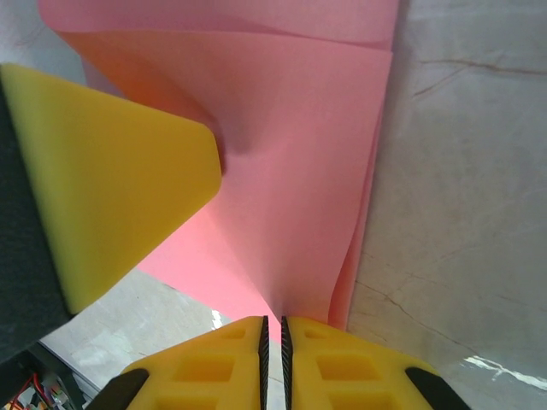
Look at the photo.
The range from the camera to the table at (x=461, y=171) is 58 mm.
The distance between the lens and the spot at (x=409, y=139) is 61 mm.
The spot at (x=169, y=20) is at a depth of 78 mm.
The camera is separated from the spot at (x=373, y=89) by 60 mm.
